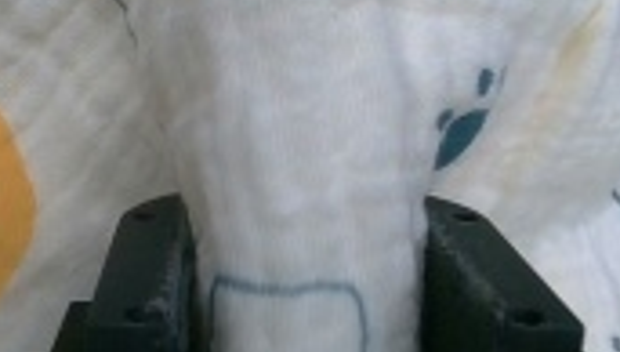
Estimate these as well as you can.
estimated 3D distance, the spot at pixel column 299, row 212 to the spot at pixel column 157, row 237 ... 1.7 cm.
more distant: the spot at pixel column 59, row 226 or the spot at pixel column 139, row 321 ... The spot at pixel column 59, row 226.
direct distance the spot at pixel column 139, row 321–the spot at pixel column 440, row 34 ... 5.2 cm.
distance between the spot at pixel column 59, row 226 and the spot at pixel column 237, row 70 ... 3.4 cm.
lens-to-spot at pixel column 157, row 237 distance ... 8.9 cm.
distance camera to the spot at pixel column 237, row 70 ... 9.1 cm.
